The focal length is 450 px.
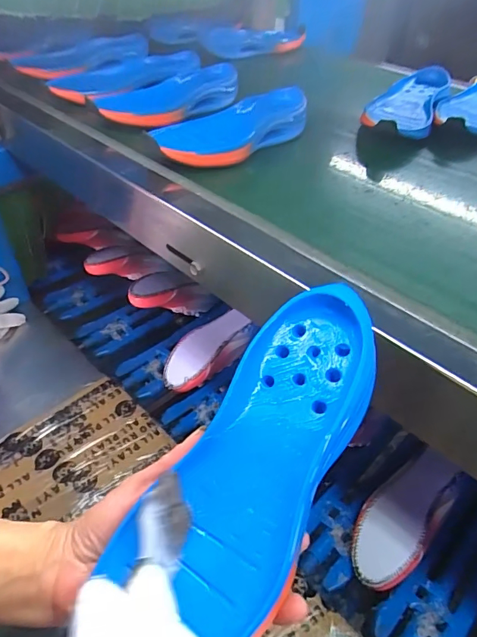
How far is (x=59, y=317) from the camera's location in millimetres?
926

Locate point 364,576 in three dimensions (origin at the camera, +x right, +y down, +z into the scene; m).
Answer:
(0.164, 0.335, 0.578)

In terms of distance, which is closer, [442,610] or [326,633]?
[326,633]

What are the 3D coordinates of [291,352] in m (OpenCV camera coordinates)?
(0.036, 0.023, 0.299)

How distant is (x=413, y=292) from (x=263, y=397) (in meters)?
0.18

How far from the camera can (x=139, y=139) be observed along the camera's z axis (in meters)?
0.59

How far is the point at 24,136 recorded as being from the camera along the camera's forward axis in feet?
2.14

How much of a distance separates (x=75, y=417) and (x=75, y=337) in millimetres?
220

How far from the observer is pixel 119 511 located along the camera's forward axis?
0.908ft

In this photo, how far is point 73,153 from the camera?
569 mm

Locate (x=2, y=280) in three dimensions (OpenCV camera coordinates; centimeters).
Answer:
(-44.2, -7.1, 83.2)

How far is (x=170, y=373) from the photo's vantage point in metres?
0.80

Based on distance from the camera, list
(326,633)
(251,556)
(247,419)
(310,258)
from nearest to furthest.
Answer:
(251,556) < (247,419) < (310,258) < (326,633)

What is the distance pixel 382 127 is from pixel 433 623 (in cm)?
63.3

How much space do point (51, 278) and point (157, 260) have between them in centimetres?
25.8

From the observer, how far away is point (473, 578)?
1.942 ft

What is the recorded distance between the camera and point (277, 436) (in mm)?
276

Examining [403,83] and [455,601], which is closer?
[455,601]

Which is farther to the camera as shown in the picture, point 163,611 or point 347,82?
point 347,82

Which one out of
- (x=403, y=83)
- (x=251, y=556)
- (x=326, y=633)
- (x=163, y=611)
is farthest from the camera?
(x=403, y=83)

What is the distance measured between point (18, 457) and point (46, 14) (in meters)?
0.70

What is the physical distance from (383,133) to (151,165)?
0.31m

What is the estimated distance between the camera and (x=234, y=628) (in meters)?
0.23
